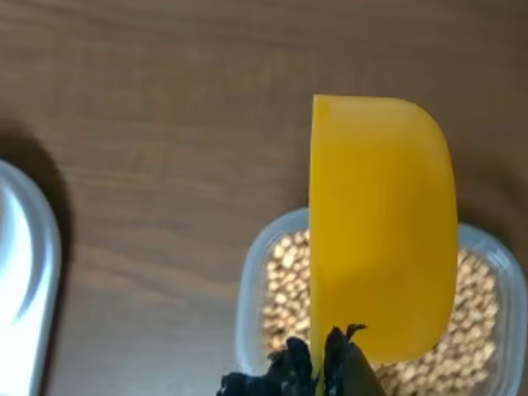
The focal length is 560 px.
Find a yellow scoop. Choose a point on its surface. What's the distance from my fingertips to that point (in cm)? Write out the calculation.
Where the fingertips would meet: at (300, 393), depth ≈ 9.5 cm
Yellow scoop: at (384, 223), depth ≈ 10.8 cm
Forward = object depth - fingertip depth = 10.8 - 9.5 = 1.3 cm
Right of the fingertips ≈ 1.6 cm
Down from the fingertips ≈ -2.8 cm
Total distance = √(forward² + right² + down²) = √(1.3² + 1.6² + (-2.8)²) = 3.5 cm
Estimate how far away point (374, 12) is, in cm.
40.4
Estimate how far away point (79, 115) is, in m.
0.419
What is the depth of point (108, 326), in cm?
40.0
